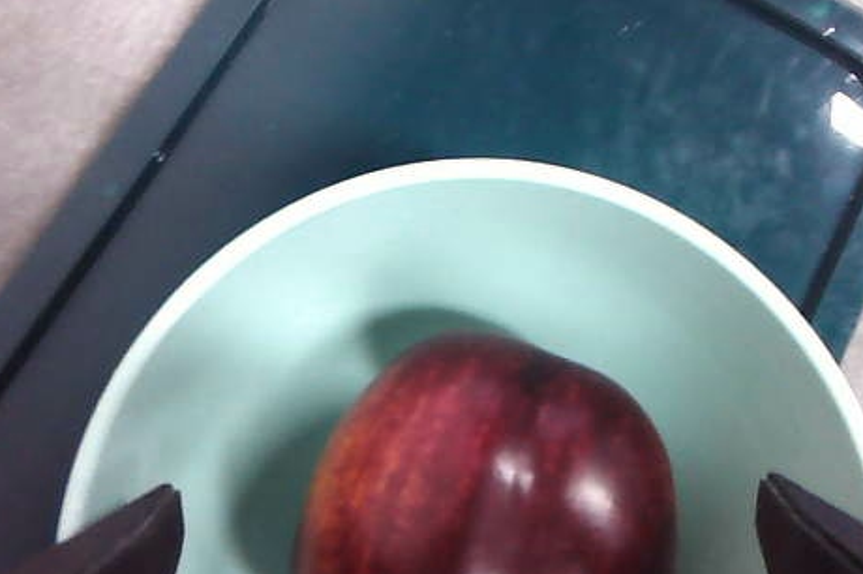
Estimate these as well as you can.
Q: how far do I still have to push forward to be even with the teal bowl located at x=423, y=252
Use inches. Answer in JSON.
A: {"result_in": 2.0}
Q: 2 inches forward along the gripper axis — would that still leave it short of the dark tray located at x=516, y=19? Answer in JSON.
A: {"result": true}
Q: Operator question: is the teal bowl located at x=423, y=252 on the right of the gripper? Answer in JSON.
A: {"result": false}
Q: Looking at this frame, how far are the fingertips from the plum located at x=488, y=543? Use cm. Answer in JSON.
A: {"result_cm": 1.1}
